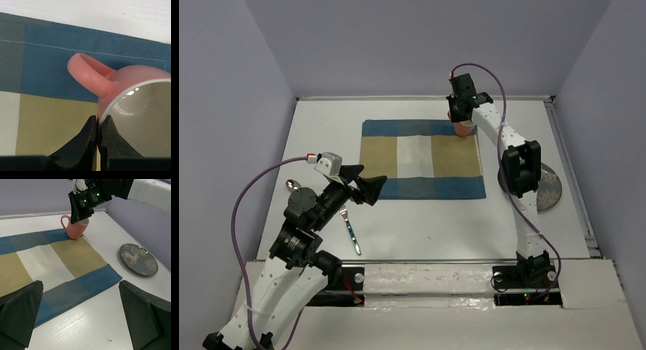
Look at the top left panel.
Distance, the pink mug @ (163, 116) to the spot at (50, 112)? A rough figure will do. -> 13 cm
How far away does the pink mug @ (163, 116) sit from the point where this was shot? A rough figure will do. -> 18 cm
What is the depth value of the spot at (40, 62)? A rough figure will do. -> 24 cm
